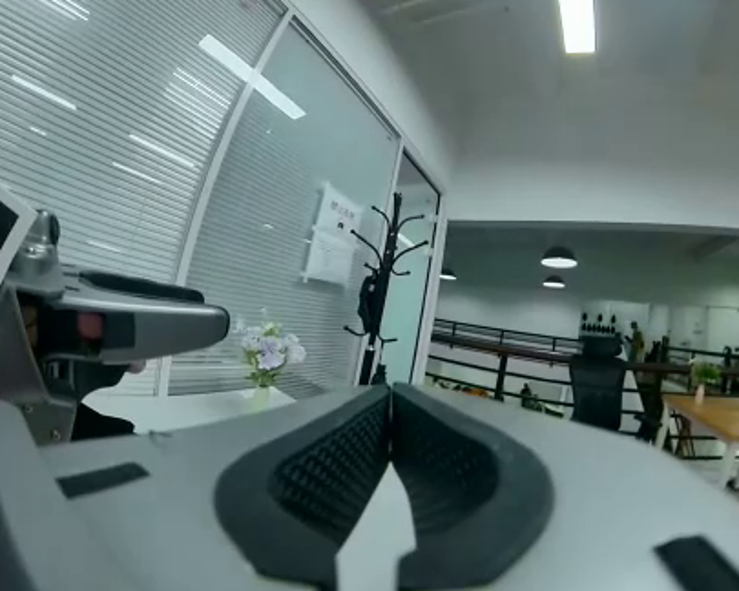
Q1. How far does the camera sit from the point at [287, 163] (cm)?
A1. 106 cm

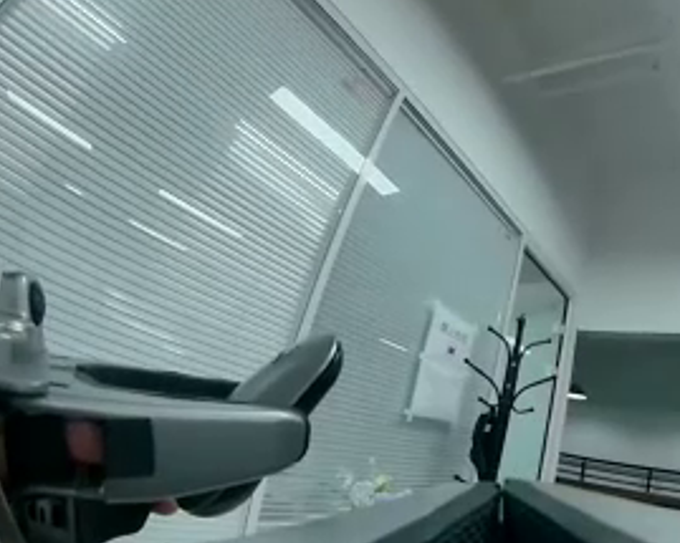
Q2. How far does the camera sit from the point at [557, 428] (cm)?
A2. 215 cm

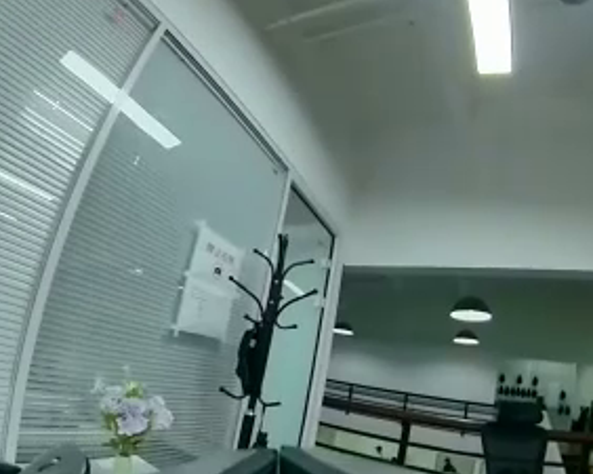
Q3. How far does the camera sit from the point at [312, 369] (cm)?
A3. 227 cm

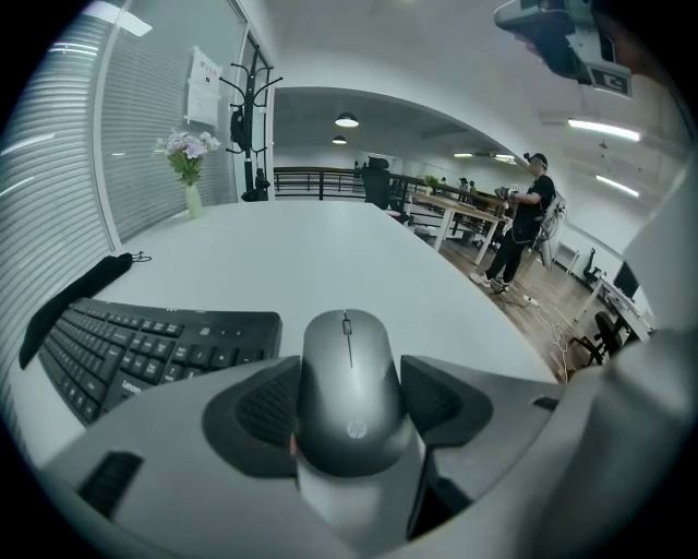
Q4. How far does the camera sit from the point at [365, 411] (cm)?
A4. 7 cm

